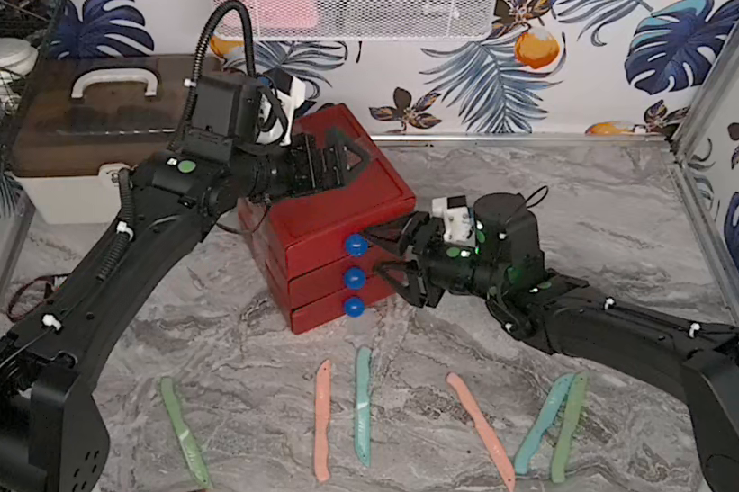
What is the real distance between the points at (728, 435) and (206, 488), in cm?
60.9
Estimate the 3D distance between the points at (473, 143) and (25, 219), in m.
0.827
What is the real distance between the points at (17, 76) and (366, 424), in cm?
62.8
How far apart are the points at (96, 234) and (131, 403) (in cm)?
31.1
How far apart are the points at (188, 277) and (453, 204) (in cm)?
43.3
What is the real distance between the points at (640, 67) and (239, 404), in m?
0.862
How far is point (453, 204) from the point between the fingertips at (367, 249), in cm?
12.8
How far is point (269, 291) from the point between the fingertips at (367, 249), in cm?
22.1
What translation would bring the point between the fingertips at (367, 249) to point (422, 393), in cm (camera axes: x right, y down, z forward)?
8.0, 20.3, 5.8
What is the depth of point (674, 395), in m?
0.545
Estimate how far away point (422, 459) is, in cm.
87.6
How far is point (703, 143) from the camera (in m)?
1.222
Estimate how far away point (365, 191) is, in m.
0.877
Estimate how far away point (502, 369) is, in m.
0.961
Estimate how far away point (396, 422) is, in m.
0.909
